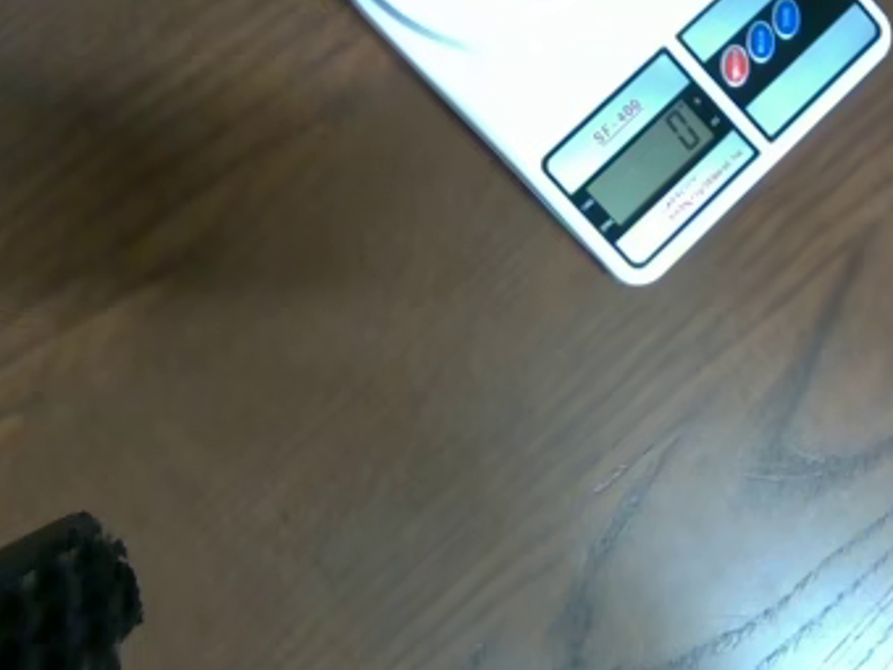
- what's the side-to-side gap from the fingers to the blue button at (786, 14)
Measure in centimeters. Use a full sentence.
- I need to move sideways to line up with the blue button at (786, 14), and the move is 9.8 cm right.
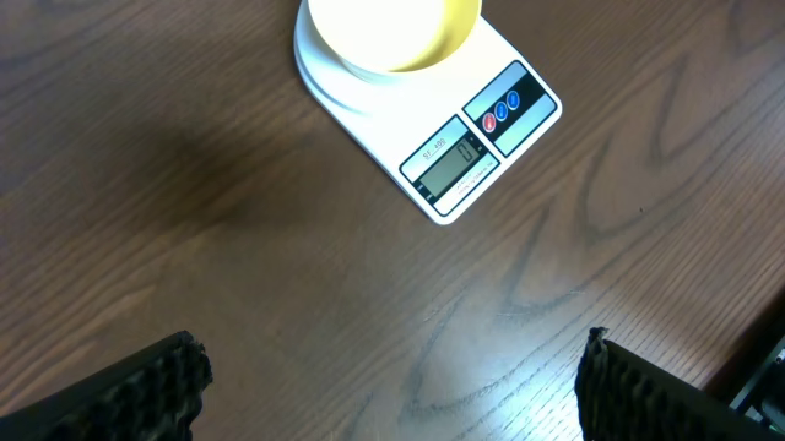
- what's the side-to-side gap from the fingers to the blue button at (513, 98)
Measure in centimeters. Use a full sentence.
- I need to move sideways to line up with the blue button at (513, 98), and the move is 9.8 cm right.
